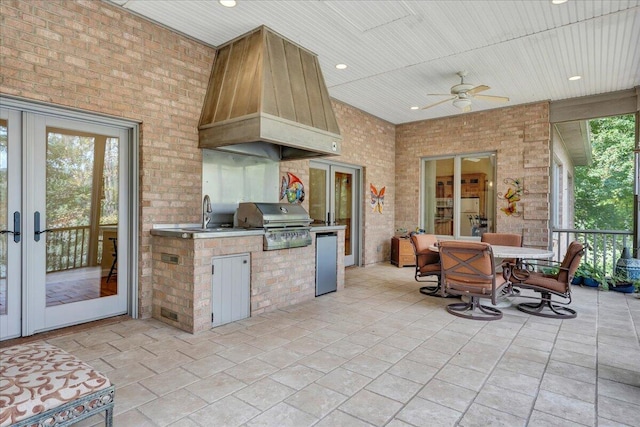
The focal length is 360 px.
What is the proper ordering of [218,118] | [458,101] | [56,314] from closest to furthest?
[56,314] < [218,118] < [458,101]

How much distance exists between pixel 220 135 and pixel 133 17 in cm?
146

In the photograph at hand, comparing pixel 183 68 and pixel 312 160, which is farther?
pixel 312 160

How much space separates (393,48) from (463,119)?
369 cm

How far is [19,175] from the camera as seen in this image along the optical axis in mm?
3223

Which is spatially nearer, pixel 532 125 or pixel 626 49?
pixel 626 49

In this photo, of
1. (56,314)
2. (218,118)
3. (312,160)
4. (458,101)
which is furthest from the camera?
(312,160)

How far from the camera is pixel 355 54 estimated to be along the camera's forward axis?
15.6 ft

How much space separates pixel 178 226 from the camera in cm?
413

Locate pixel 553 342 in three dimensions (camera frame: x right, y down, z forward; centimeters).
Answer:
(216, 119, 329)

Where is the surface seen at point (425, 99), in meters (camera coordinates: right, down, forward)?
(1.96, -2.11, 6.60)

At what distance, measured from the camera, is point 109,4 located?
11.6ft

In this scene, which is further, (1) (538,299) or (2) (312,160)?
(2) (312,160)

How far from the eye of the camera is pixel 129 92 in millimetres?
3721

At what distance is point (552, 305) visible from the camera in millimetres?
4391

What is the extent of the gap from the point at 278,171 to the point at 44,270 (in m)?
3.12

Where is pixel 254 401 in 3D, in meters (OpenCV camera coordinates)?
(-0.41, 1.18, 2.23)

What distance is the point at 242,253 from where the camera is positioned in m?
3.91

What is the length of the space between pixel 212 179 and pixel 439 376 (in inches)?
134

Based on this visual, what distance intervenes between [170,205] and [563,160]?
955 centimetres

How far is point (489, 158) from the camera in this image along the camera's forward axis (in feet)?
24.3

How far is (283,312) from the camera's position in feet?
13.8

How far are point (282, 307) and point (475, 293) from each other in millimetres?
2247
